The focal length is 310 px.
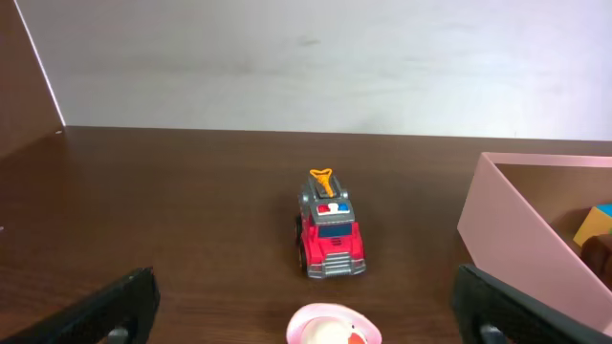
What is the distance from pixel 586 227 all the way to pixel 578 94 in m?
0.348

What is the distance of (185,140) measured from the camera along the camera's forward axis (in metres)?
0.585

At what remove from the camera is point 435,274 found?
0.310 m

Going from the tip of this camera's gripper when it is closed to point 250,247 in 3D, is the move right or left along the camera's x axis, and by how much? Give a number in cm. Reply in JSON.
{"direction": "left", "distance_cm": 6.2}

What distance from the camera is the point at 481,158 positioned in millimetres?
319

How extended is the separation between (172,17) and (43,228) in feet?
1.289

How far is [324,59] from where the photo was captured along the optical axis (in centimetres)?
55.8

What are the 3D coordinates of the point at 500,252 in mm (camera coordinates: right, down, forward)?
(172, 71, 275)

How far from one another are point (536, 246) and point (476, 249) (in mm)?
98

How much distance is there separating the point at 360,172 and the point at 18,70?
0.634 metres

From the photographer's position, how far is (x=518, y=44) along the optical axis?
0.522 metres

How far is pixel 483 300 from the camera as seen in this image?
0.260 ft

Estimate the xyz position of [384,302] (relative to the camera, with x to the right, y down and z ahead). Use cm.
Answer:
(7.1, 11.8, 28.2)

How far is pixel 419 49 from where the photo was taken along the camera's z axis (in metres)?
0.537

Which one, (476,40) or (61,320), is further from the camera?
(476,40)

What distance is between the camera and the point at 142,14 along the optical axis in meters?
0.546

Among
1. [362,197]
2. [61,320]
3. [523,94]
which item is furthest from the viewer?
[523,94]

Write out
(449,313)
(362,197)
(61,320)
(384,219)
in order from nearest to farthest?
(61,320) < (449,313) < (384,219) < (362,197)

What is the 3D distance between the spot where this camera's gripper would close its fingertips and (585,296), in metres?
0.191

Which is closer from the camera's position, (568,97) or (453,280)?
(453,280)

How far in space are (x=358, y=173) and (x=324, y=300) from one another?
0.239 m

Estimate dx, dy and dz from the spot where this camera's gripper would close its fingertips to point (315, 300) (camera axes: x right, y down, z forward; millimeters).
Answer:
(8, 83, 188)

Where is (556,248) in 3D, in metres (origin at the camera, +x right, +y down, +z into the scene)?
(0.168, 0.052, 0.208)

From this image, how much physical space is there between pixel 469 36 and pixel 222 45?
432 millimetres

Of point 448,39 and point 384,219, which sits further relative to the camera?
point 448,39

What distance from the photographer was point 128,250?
0.335 m

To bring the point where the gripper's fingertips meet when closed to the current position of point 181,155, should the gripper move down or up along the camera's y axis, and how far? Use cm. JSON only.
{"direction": "up", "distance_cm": 6.4}
